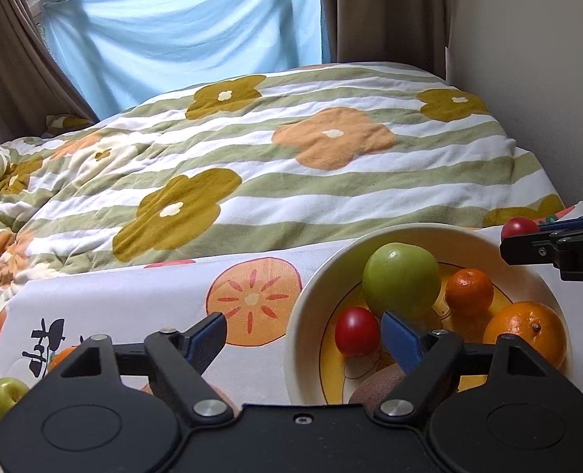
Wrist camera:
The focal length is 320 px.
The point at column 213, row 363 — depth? The point at column 213, row 363 sits 21.8 cm from the camera.
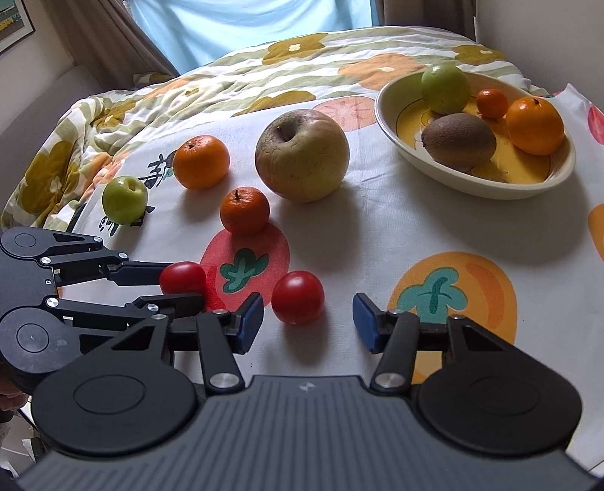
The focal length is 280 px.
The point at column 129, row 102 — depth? The point at column 129, row 102 sits 102.4 cm from the camera.
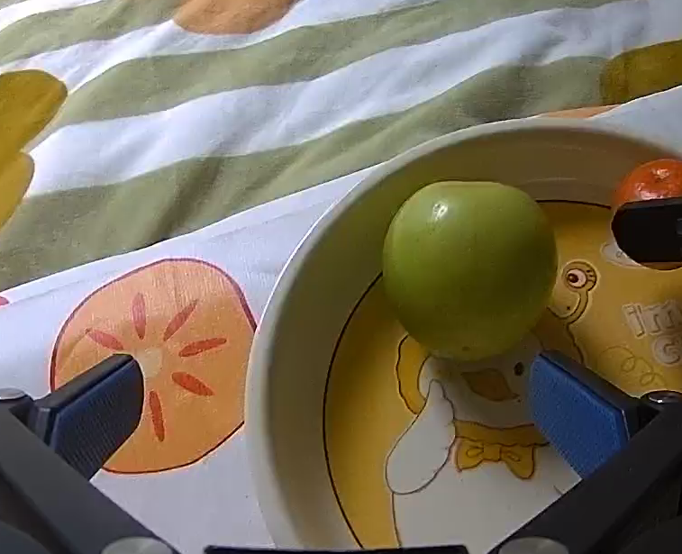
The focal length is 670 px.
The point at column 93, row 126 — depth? The point at column 93, row 126 sits 54.0 cm from the camera.
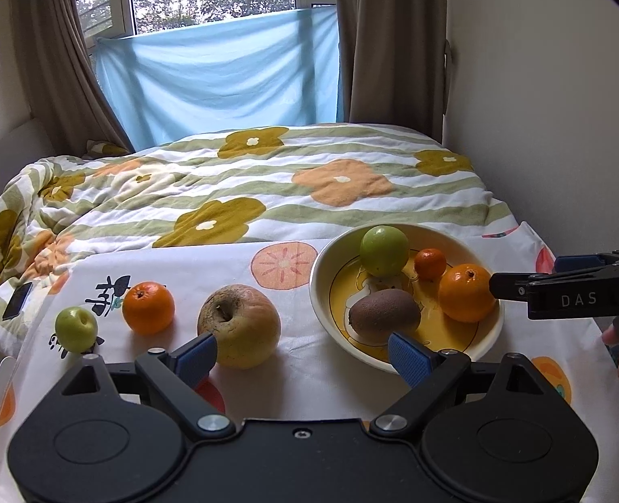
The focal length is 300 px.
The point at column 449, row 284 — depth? The point at column 449, row 284 sits 26.5 cm from the camera.
